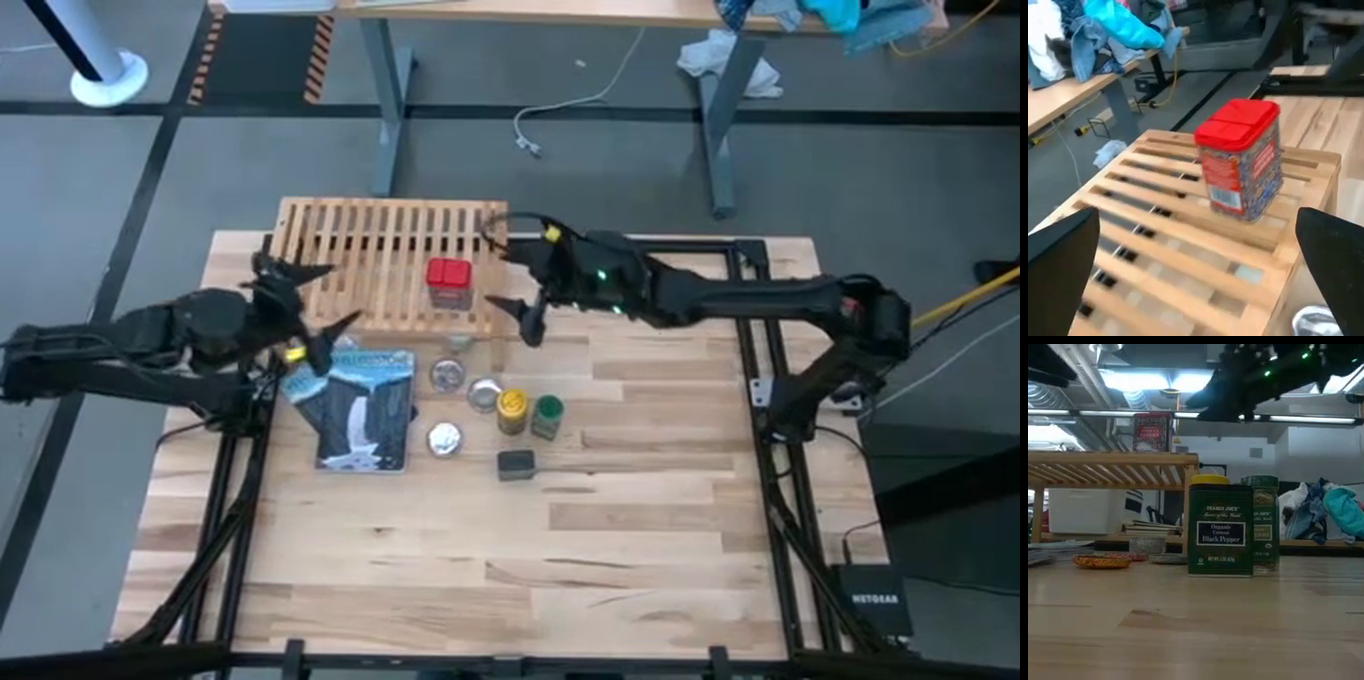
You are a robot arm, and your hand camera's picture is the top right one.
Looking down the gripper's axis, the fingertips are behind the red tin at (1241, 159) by 108 mm.
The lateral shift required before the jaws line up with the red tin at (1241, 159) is 40 mm to the right.
